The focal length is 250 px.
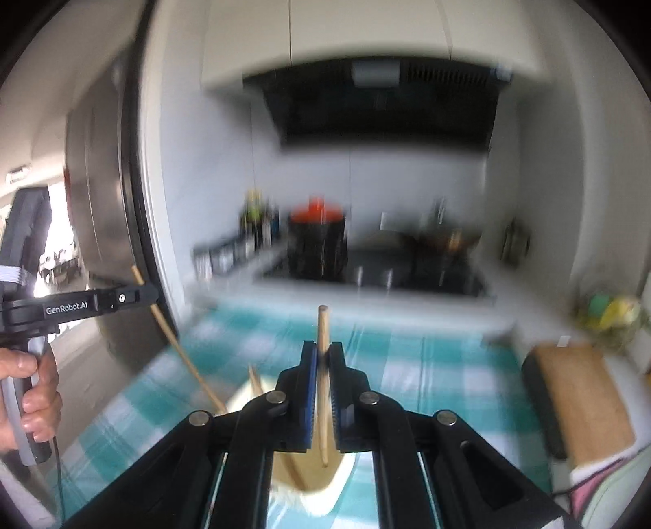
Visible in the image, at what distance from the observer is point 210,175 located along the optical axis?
0.844 m

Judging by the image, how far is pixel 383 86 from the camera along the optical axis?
65.4 cm

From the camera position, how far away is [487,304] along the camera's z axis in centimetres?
57.7

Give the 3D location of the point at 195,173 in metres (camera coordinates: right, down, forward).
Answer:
(-0.453, -0.388, 0.764)

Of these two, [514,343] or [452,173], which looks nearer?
[514,343]

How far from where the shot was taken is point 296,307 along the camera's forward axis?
0.661m

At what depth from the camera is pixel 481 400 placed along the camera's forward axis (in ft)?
1.223

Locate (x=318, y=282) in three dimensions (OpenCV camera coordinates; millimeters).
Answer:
(-7, 4, 754)

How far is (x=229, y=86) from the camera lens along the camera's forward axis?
2.300 feet

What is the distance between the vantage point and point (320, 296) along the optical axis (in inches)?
26.69

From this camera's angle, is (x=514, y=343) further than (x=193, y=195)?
No

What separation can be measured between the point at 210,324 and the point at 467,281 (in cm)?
79.8

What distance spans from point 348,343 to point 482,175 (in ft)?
2.957

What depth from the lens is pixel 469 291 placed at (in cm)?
64.9

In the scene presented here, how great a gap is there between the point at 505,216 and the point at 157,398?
135.7cm

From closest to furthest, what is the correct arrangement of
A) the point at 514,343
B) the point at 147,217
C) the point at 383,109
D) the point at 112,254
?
the point at 514,343, the point at 147,217, the point at 383,109, the point at 112,254

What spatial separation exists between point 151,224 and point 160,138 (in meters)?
0.277
